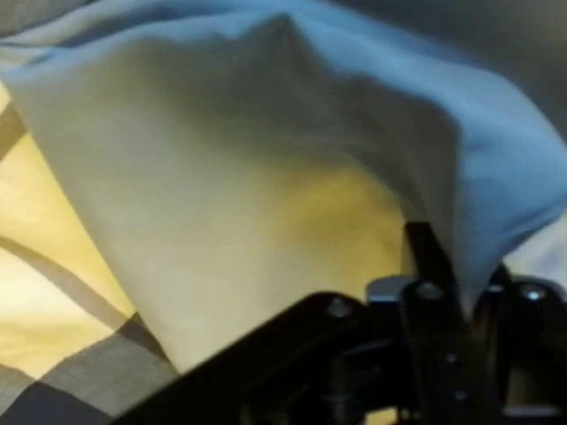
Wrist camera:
Depth of point column 10, row 297 from the viewer? Use a full sentence.
In camera coordinates, point column 10, row 297 has a depth of 0.264 meters.
Depth of point column 310, row 4 from the viewer? Use a full sentence.
In camera coordinates, point column 310, row 4 has a depth of 0.163 meters.
Depth of point column 462, row 328 from the viewer? Use a full sentence.
In camera coordinates, point column 462, row 328 has a depth of 0.114 meters.
Depth of point column 374, row 256 from the viewer? Use a full sentence.
In camera coordinates, point column 374, row 256 has a depth of 0.197 meters.
Depth of point column 479, row 307 from the viewer? Use a full sentence.
In camera coordinates, point column 479, row 307 has a depth of 0.139 meters.
